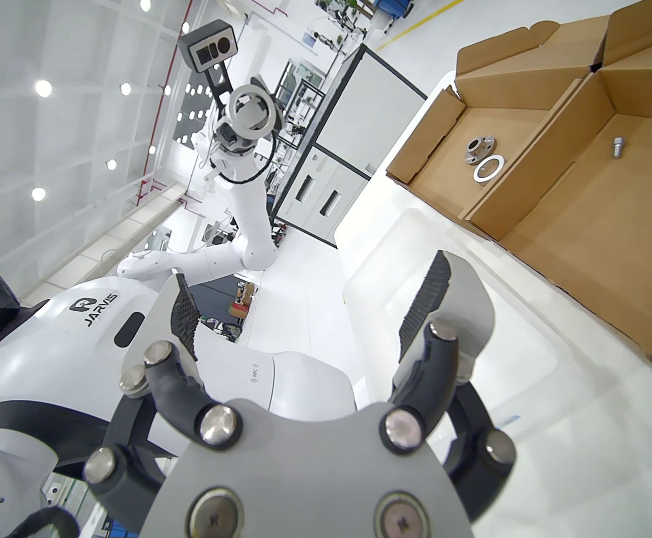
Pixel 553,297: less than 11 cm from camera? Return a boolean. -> False
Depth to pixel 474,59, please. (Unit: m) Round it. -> Approx. 0.47 m
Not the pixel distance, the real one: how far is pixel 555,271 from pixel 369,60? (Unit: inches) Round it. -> Approx. 37 in
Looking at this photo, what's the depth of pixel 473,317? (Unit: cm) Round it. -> Approx. 8 cm
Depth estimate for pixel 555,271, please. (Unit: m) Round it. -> Approx. 0.25 m
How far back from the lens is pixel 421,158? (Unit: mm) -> Approx. 560 mm
